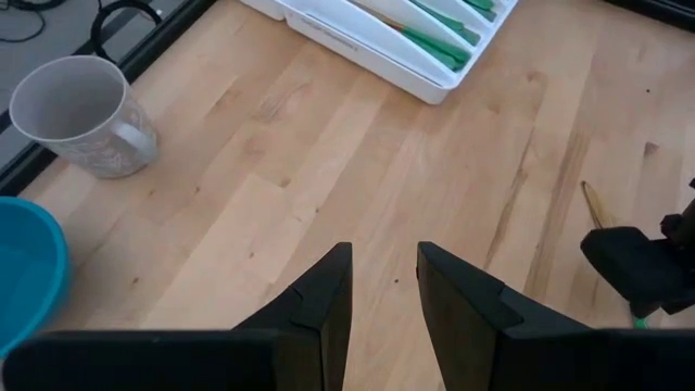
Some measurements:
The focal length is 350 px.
Should the hand be moved left or right to match up with the blue bowl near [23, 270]? Answer in a sentence. -> With respect to the fingers, the blue bowl is located on the left.
To center the speckled grey mug on the gripper's axis, what sideways and vertical motion is required? No need to be exact. Answer in a sentence. -> For a straight-on approach to the speckled grey mug, shift the end effector 31 cm to the left and 1 cm up.
In this image, how far are the gripper's fingertips from the white divided tray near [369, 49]? No need to be exact. Answer in a sentence. -> Right now, the white divided tray is 39 cm from the gripper tips.
Tool tip moves 40 cm along its heading. Still short of the blue bowl afterwards? (Y/N) -> N
Gripper vs the blue bowl in the camera picture: move up or move down to point straight at it? Answer in a sentence. -> To point right at the blue bowl, the image-frame shift for the gripper is down.
